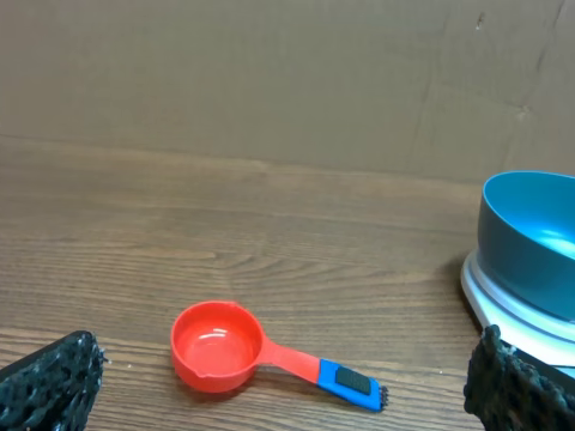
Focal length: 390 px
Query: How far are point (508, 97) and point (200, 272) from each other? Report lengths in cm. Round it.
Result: Roughly 50 cm.
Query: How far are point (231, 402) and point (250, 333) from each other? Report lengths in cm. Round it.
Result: Roughly 5 cm.
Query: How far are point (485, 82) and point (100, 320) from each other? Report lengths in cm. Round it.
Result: Roughly 56 cm.
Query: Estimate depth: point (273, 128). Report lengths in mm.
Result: Roughly 594 mm.
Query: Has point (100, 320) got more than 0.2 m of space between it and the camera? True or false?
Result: True.
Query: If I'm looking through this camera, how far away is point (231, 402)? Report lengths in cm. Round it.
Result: Roughly 26 cm.
